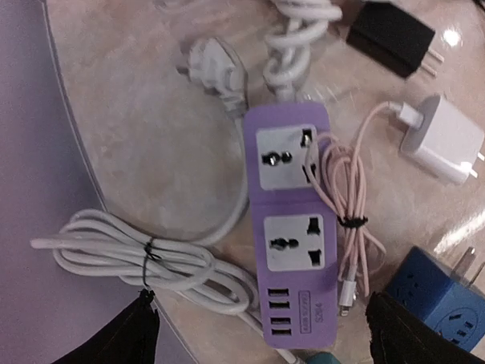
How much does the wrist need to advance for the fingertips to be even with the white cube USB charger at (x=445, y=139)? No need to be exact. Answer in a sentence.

I'd say 7 cm.

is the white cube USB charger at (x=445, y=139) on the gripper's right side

Yes.

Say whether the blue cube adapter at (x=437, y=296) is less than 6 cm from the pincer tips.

No.

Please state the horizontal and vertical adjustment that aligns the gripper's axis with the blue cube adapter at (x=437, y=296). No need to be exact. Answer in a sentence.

Move 10 cm to the right and 3 cm down.

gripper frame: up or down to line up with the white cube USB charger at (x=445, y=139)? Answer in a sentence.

Move the gripper up.

